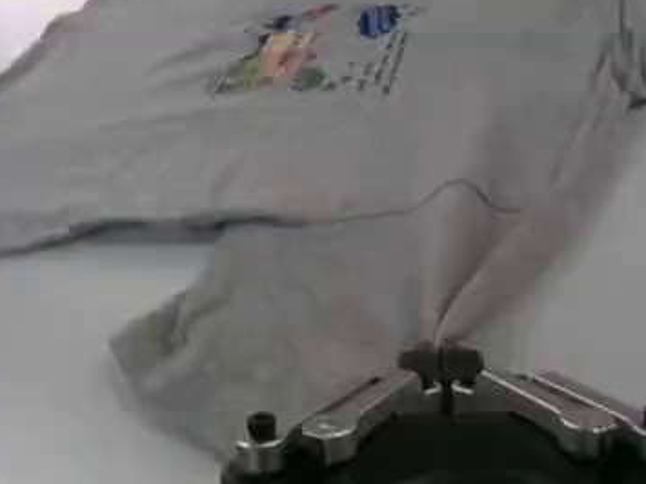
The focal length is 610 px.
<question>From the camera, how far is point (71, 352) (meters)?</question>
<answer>About 0.305 m.</answer>
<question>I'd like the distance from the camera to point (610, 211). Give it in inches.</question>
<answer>About 10.2 in.</answer>
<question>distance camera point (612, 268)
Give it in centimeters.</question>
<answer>About 23.7 cm.</answer>
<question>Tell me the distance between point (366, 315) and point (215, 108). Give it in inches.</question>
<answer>About 9.6 in.</answer>
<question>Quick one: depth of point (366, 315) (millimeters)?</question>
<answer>About 258 mm.</answer>
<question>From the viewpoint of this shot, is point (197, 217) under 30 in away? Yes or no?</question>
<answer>Yes.</answer>
